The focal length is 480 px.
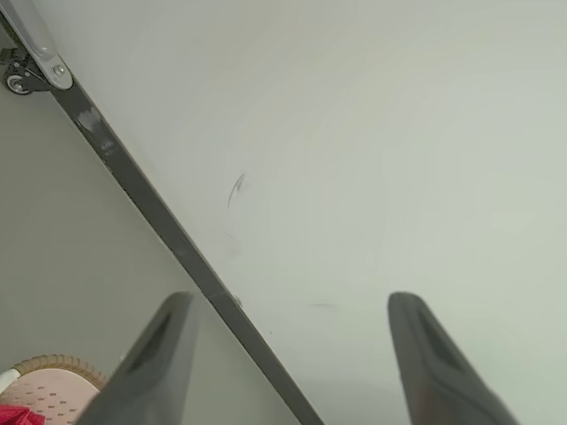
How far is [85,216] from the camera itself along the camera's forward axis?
702 millimetres

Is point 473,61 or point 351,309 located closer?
point 473,61

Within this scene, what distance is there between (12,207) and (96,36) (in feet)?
0.88

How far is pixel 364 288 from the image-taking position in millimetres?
803

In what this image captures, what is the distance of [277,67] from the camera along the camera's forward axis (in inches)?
26.43

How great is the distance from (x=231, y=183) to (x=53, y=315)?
1.027ft

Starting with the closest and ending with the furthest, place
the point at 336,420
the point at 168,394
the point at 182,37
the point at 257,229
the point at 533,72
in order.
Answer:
the point at 168,394 → the point at 533,72 → the point at 182,37 → the point at 257,229 → the point at 336,420

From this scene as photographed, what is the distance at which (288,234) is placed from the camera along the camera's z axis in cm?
78.6

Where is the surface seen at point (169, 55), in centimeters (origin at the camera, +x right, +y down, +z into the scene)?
(-15.7, -21.7, 69.4)

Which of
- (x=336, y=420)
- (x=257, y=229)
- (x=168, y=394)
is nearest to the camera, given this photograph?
(x=168, y=394)

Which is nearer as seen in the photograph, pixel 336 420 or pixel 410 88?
pixel 410 88

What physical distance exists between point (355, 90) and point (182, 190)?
0.32 m

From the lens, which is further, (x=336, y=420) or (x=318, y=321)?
(x=336, y=420)

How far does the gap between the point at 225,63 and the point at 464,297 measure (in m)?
0.51

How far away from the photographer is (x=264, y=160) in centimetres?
73.7

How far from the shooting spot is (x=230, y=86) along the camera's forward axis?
69.7cm

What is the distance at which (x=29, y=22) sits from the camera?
646mm

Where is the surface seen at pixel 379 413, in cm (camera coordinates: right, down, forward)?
(18.8, 39.5, 93.0)

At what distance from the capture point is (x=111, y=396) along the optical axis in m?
0.09

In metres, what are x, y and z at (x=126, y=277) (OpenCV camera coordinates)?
(-0.231, 0.097, 0.723)

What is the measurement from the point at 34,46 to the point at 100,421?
2.243 feet

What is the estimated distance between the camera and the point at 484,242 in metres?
0.72

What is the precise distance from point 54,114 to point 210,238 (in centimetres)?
29.7
